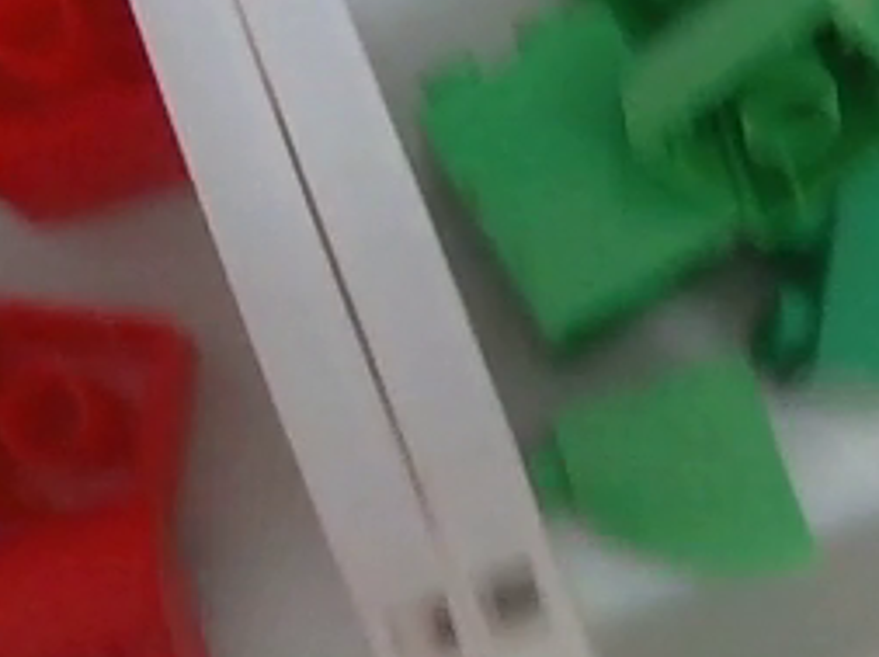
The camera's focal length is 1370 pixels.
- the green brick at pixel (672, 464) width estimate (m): 0.028
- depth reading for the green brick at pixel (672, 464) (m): 0.187
